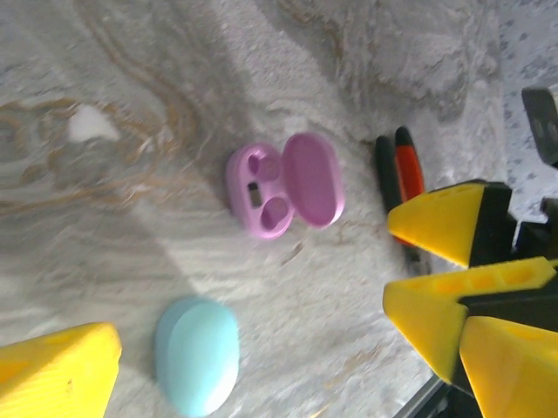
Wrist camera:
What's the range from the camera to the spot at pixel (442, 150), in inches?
Close to 15.6 in.

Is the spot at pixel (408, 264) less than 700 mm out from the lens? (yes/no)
yes

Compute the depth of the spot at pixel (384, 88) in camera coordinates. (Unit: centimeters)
31.8 cm from the camera.

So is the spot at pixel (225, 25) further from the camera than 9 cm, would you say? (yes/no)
yes

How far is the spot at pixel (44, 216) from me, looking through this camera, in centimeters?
15.1 cm, roughly.

